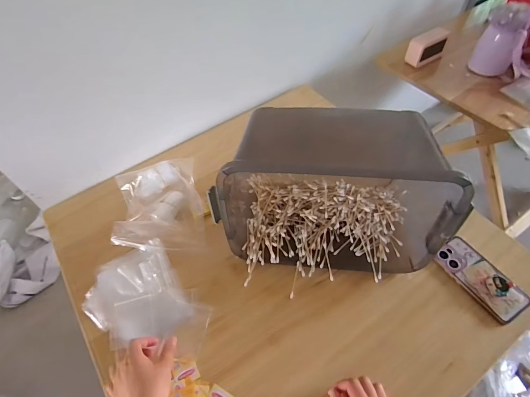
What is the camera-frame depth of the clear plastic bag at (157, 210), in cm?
68.4
